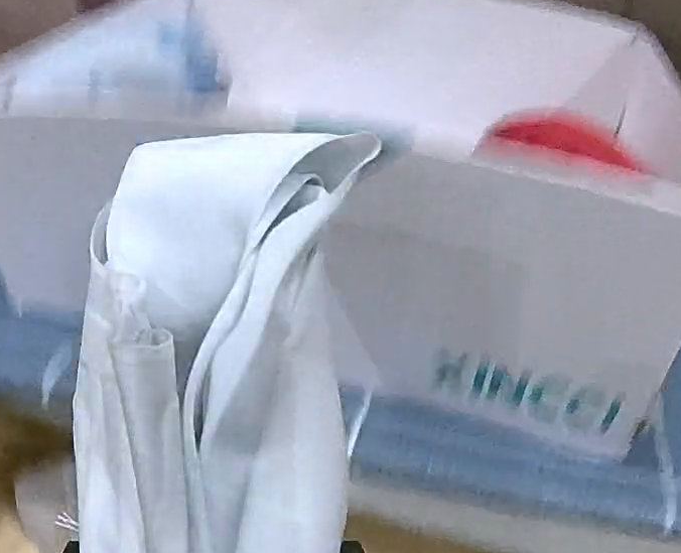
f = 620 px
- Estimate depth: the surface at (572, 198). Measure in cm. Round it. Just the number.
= 16
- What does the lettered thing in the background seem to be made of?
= It looks like it's made of cardboard.
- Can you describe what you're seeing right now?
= I see a folded white sheet-like item hanging in front of me, with a blurry pale box with green lettering, a red patch and something blue behind it.
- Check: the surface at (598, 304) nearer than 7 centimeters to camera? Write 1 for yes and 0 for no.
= 0
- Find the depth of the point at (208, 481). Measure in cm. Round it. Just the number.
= 9
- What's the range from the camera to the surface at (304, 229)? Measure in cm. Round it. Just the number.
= 10
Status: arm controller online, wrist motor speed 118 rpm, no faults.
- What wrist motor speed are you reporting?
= 118 rpm
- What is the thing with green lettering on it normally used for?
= Holding or packaging things
